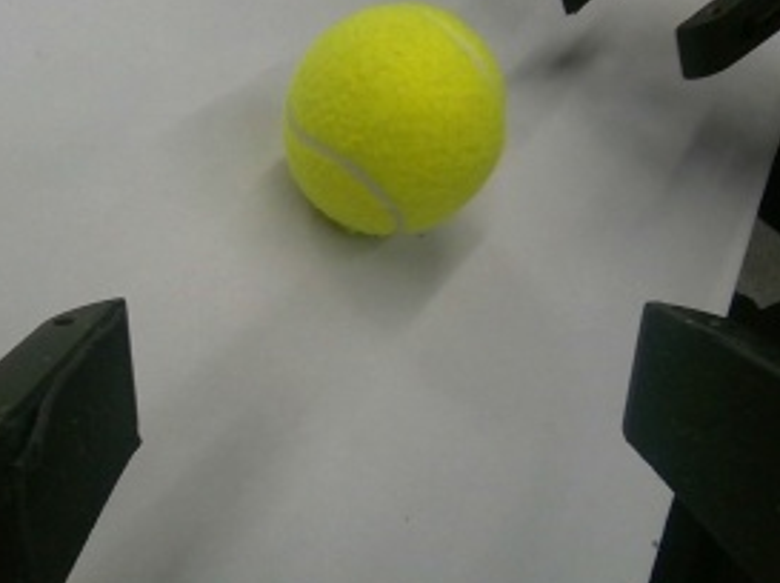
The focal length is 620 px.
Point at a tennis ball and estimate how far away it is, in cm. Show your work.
Pixel: (395, 127)
Edge pixels: (287, 118), (504, 118)
Size in pixels = 504 - 287 = 217 px
Actual size ≈ 6.0 cm
Distance from the camera = focal length × actual size / size in pixels = 620 × 6.0 / 217 = 17.1 cm
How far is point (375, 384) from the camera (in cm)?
18.2
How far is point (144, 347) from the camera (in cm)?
16.6
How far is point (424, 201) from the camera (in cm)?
17.1
